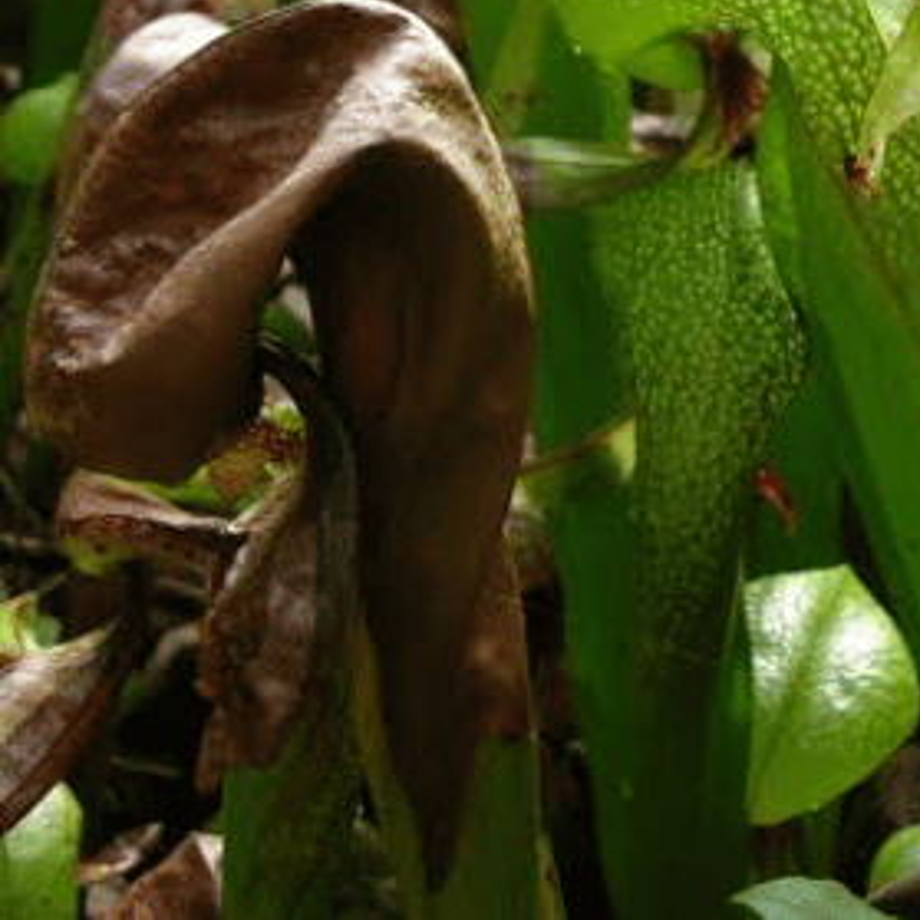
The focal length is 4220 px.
<question>What does the dead brown leaf at (x=384, y=314) measure across, in cm?</question>
<answer>about 8.8 cm</answer>
<question>Checking: how far is the dead brown leaf at (x=384, y=314) from the green stalk at (x=822, y=222), in cm?</question>
<answer>about 15.1 cm</answer>
<question>Quick one: the dead brown leaf at (x=384, y=314) or the green stalk at (x=822, y=222), which is farther out from the camera?</question>
<answer>the green stalk</answer>
